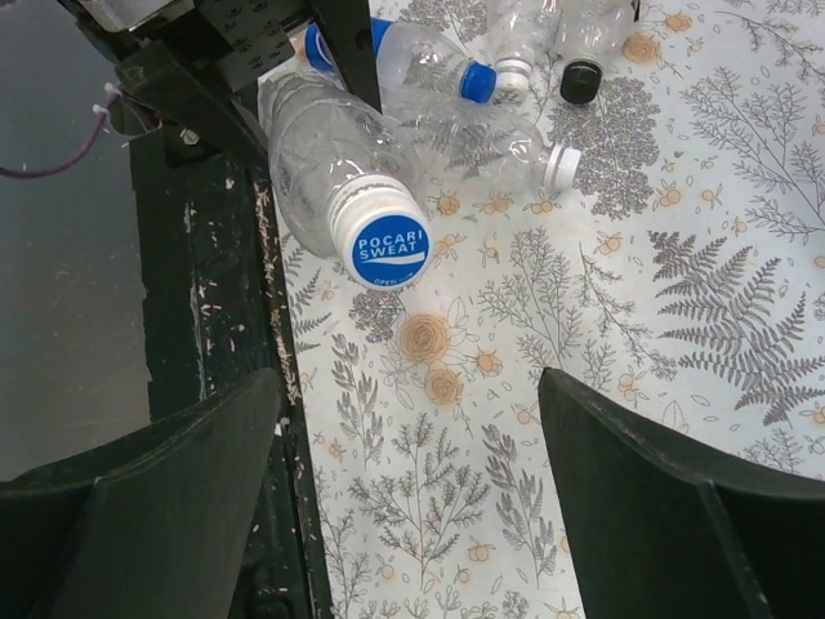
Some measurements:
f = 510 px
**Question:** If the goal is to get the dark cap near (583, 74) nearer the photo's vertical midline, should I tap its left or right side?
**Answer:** Right

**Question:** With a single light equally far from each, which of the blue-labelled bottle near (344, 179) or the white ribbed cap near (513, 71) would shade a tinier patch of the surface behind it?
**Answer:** The white ribbed cap

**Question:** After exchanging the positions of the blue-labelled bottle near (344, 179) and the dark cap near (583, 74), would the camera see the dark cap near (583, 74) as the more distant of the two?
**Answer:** No

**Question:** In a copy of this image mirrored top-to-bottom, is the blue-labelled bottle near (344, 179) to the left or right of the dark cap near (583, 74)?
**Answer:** Left

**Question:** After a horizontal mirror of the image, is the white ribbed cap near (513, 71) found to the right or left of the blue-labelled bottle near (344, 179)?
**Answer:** Left

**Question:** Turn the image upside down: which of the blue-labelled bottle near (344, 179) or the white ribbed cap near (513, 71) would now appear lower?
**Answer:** The white ribbed cap

